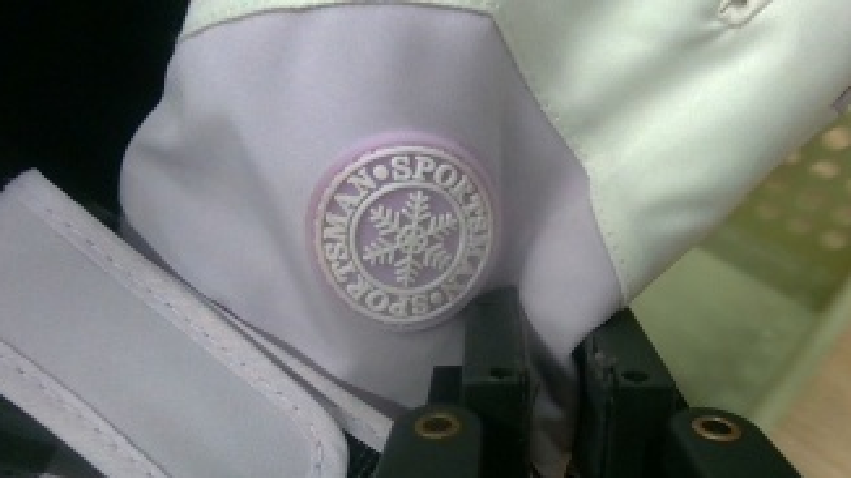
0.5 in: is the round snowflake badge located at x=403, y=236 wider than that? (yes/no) yes
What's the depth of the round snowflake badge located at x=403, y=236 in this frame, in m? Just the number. 0.087
